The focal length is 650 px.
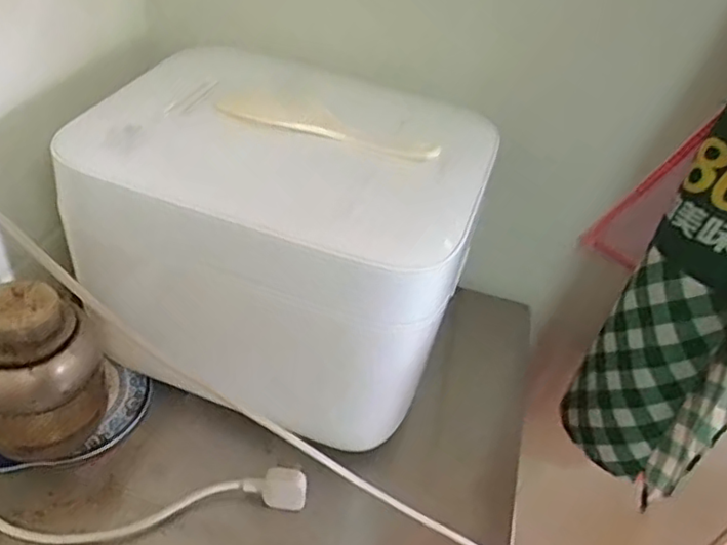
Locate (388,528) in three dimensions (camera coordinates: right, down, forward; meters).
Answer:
(0.020, 0.217, 0.554)

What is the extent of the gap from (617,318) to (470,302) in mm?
154

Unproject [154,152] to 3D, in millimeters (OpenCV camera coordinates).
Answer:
(-159, -92, 485)

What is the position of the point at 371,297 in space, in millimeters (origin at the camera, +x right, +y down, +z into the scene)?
(5, 17, 448)

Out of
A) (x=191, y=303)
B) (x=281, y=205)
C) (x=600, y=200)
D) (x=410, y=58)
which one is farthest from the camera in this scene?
(x=600, y=200)

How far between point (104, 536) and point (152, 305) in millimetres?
186

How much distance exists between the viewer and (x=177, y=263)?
18.88 inches

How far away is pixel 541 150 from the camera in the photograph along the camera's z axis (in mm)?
835

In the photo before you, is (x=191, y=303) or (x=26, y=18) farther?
(x=26, y=18)

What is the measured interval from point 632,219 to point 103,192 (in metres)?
0.536

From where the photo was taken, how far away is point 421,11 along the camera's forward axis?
2.178ft

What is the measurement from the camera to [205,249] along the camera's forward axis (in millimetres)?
463

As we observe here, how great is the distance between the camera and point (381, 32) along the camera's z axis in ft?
2.307

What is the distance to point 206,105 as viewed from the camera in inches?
20.84

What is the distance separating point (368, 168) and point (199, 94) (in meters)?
0.165

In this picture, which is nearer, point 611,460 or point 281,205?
point 281,205

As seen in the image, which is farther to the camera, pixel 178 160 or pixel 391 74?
pixel 391 74

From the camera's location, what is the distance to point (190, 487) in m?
0.544

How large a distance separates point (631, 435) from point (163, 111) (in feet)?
1.859

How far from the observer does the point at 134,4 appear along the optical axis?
66.9 centimetres

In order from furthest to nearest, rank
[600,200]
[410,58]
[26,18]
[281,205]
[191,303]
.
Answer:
[600,200], [410,58], [26,18], [191,303], [281,205]

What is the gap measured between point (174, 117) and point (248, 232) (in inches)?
5.66

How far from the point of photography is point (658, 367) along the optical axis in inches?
25.68
